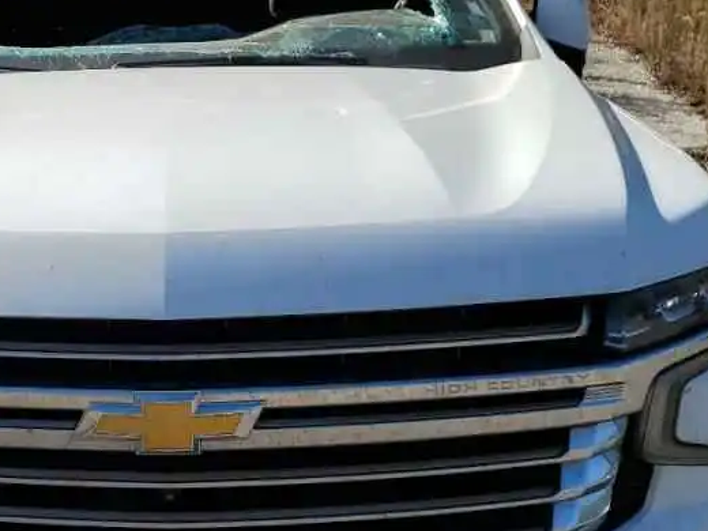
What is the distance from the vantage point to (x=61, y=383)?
1944 millimetres

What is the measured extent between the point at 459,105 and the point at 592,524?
38.9 inches

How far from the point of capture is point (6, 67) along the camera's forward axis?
10.3 feet

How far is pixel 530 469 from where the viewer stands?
2.09 metres

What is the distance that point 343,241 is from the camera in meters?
2.04

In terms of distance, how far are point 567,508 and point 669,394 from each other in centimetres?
23

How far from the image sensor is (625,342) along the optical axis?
6.99ft

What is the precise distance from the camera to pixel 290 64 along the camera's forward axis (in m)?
3.23

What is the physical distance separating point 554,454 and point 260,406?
449 millimetres

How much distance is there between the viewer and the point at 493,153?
8.07ft

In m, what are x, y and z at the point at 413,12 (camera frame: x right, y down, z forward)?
(0.14, -0.64, 3.63)

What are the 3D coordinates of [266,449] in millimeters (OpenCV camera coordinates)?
(-125, 265, 1992)

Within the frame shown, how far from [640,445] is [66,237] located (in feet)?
2.98

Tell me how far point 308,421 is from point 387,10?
193 centimetres

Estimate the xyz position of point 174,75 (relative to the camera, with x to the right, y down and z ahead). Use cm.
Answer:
(-39, -41, 304)

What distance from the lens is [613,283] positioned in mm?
2110

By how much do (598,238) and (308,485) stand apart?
57 centimetres

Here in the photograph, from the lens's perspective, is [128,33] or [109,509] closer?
[109,509]

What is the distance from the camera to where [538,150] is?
247 centimetres

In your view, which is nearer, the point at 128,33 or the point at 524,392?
the point at 524,392
